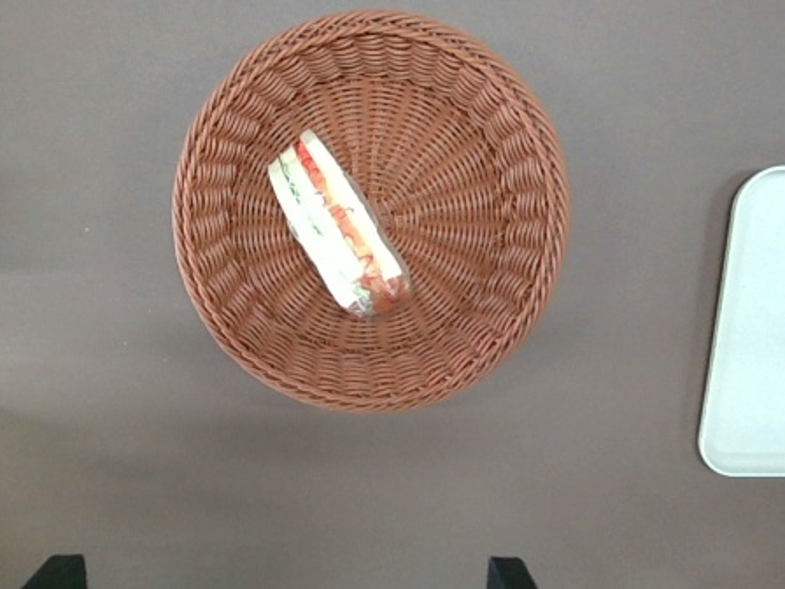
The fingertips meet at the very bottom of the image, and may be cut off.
Q: Left or right: which way must the jaws travel to line up with the sandwich?
A: Right.
Q: What's the camera depth reading for the basket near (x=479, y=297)? No need to be exact. Write numbers in words.
A: Fifty-six centimetres.
Q: Give me the side offset to the basket, measured from the fingertips. No need to be exact. Write numbers in words.
A: Right by thirteen centimetres.
Q: From the tips of the fingers, how far forward along the approach axis is the sandwich? No need to be exact. Write numbers in words.
A: Thirty-two centimetres.
